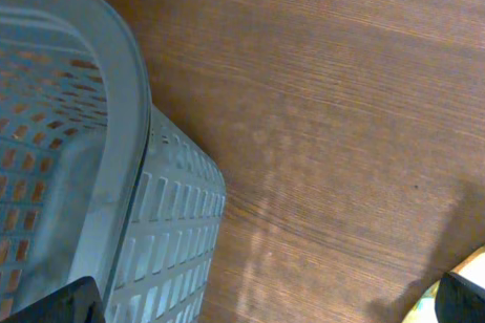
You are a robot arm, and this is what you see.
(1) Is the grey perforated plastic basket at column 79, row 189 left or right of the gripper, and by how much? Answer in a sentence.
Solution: The left/right displacement of the grey perforated plastic basket at column 79, row 189 relative to the tool tip is 248 mm left.
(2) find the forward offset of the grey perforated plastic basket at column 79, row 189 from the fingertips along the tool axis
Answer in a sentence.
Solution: Moving straight along its axis, the tool tip reaches the level of the grey perforated plastic basket at column 79, row 189 after 311 mm.
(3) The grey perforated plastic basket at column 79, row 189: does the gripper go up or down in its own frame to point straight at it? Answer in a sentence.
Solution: For pointing at the grey perforated plastic basket at column 79, row 189, the required vertical shift in gripper coordinates is down.
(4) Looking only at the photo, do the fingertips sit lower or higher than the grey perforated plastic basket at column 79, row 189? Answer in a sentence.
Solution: In the photo, the fingertips appear lower than the grey perforated plastic basket at column 79, row 189.
